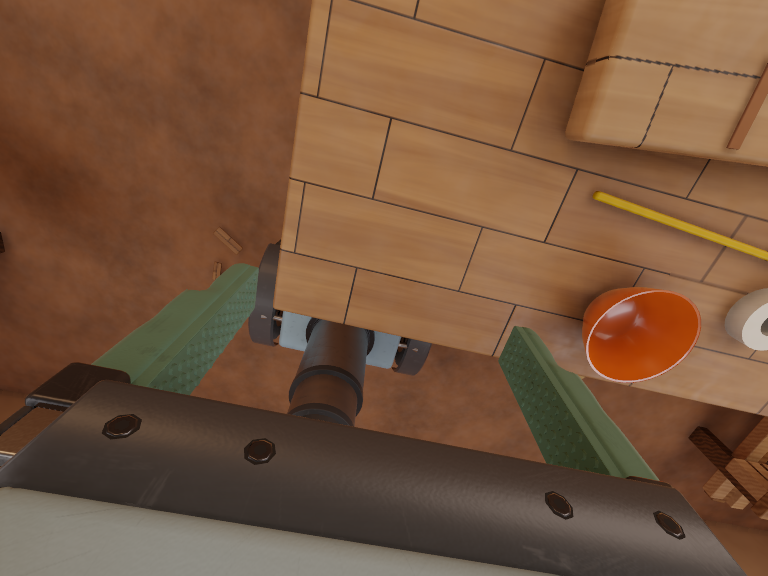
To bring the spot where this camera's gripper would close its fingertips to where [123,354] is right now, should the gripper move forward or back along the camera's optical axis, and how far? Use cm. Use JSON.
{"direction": "back", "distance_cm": 7.0}

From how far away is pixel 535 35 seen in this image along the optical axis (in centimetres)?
34.8

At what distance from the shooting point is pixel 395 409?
1.598 metres

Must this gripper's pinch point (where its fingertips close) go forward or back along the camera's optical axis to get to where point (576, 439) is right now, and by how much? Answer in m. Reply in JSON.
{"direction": "back", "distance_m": 0.052}

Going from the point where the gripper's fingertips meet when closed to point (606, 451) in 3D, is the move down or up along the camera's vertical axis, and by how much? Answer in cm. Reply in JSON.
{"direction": "down", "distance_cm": 3.1}

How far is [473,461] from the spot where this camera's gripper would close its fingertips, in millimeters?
93

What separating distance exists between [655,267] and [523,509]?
1.682ft

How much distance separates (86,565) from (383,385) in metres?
1.557

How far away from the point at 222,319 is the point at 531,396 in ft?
0.362

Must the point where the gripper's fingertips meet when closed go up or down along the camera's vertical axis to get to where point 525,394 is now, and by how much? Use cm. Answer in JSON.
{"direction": "down", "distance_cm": 2.7}

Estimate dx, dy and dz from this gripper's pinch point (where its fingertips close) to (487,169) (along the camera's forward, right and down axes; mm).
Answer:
(249, 118, -148)

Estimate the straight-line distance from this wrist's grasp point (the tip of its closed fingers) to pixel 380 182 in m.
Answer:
0.290

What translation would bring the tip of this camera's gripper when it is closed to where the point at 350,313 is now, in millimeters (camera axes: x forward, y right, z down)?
(329, -47, 23)

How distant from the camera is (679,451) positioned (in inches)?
66.37

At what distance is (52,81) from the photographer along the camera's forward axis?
1.069 m

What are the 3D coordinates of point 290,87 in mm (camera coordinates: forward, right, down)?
(1068, -286, -613)

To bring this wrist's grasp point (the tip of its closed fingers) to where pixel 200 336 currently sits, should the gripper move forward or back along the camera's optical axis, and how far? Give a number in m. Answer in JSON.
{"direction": "back", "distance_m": 0.053}

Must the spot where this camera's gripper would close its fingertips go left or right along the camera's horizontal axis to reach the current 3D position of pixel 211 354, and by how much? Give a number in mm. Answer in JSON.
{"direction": "left", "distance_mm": 55}

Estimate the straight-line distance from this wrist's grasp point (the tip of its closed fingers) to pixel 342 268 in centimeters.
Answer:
30.9

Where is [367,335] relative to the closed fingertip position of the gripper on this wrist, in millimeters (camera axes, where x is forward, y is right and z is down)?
(825, -47, 120)
